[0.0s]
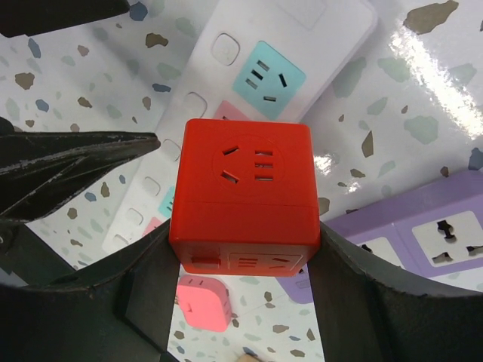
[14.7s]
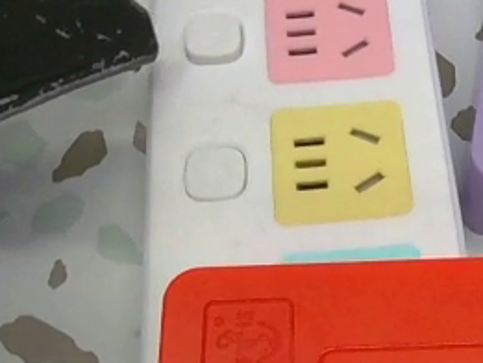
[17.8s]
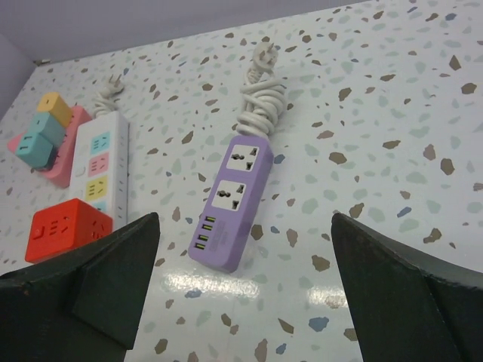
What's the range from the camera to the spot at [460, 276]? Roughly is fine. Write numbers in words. three inches
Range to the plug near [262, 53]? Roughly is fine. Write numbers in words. fifteen inches
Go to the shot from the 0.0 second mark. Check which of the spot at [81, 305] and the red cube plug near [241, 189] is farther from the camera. the red cube plug near [241, 189]
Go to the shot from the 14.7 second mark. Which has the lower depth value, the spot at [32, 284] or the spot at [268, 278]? the spot at [268, 278]
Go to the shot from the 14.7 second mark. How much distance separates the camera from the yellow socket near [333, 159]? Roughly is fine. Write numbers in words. seven inches
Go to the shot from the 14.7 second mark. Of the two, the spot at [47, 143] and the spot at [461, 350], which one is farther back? the spot at [47, 143]
